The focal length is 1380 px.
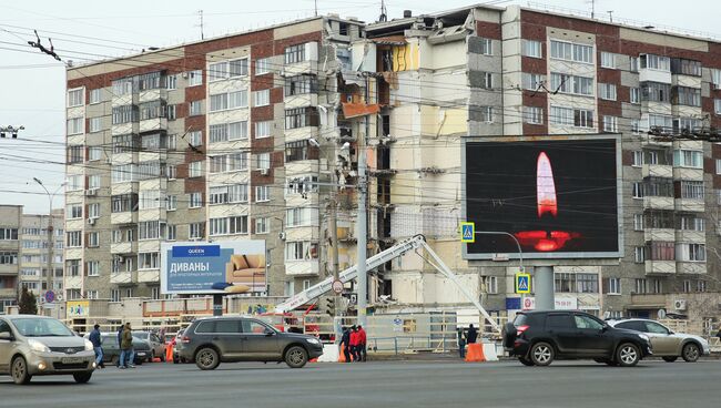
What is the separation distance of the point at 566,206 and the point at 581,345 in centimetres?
2199

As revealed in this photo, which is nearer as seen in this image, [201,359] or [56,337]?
[56,337]

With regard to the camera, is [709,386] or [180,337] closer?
[709,386]

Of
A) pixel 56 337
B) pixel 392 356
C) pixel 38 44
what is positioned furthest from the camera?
pixel 392 356

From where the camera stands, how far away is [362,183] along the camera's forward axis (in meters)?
55.8

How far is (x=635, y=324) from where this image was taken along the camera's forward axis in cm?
4538

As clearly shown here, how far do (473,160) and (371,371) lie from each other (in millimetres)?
28092

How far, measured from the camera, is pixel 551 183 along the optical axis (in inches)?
2447

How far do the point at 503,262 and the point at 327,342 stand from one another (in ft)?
29.2

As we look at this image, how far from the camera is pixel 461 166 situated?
205ft

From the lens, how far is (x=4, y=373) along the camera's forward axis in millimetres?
29531

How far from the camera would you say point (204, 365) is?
40.9 meters

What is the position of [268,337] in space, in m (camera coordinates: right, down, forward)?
(-2.74, 4.00, 41.31)

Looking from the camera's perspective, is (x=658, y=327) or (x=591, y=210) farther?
(x=591, y=210)

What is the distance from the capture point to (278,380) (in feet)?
99.2

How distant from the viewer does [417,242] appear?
258ft

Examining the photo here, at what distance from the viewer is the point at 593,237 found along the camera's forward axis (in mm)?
61594

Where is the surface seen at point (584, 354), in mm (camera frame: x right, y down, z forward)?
(6285, 4226, 38844)

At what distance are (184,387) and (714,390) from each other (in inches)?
411

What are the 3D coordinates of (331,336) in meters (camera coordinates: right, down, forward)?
(-1.47, 6.63, 69.12)

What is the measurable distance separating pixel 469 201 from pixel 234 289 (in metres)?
20.0

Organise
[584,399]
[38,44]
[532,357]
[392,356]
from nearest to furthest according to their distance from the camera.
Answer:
[584,399] → [532,357] → [38,44] → [392,356]

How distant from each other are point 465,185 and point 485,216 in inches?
65.5
